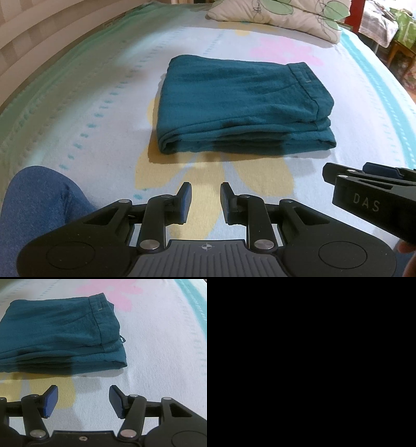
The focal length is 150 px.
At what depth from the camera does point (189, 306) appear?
46.6 cm

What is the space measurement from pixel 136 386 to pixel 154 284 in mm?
468

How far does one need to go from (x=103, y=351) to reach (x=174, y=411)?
194 mm

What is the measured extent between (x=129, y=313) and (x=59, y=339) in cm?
23.7

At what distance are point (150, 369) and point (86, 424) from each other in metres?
0.164

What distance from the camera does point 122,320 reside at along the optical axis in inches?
15.63

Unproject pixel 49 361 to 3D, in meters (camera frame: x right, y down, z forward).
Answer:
(-0.097, -0.002, 0.266)

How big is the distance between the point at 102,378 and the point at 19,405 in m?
0.205

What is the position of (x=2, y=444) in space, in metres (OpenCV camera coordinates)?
(-0.038, 0.033, 0.044)

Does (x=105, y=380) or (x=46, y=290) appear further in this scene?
(x=46, y=290)

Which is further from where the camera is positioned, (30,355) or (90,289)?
(90,289)

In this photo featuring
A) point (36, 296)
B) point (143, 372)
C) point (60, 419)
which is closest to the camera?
point (60, 419)

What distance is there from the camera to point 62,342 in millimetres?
268

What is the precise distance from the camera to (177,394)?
0.271 metres

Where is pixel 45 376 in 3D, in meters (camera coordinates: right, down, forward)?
(-0.109, 0.026, 0.275)

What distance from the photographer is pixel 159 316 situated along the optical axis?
0.414 meters

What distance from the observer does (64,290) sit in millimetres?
493

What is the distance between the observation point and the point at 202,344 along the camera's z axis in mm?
358

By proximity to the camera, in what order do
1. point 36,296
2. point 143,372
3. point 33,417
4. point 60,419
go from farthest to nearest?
point 36,296
point 143,372
point 60,419
point 33,417

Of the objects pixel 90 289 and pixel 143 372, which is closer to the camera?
pixel 143 372

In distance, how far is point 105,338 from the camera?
26.6 centimetres

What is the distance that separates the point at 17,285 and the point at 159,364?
65.8cm

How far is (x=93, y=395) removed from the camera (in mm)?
259
